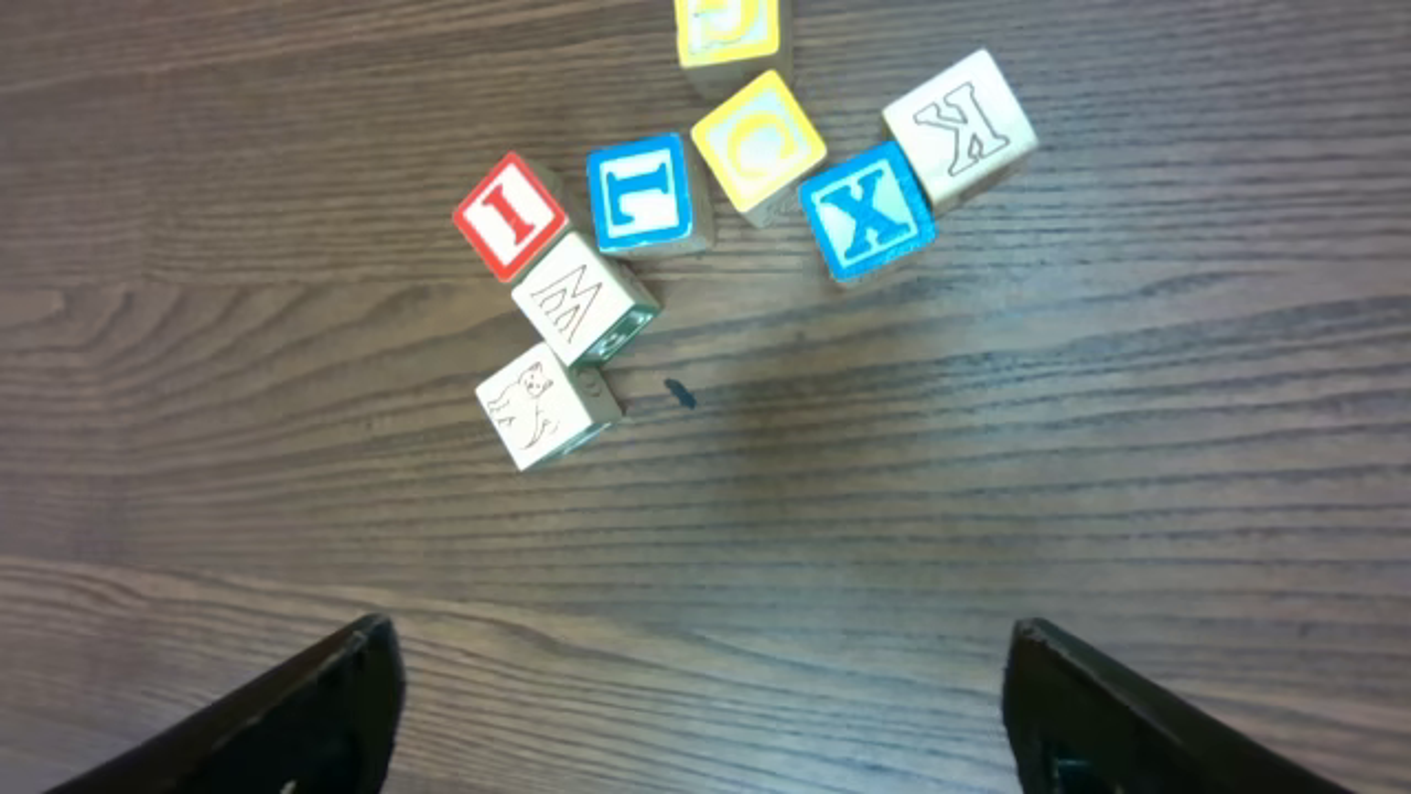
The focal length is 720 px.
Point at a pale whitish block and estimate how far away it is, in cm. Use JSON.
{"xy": [957, 122], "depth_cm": 18.7}
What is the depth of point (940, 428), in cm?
22.3
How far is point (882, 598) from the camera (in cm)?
23.1
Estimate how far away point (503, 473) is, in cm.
26.3
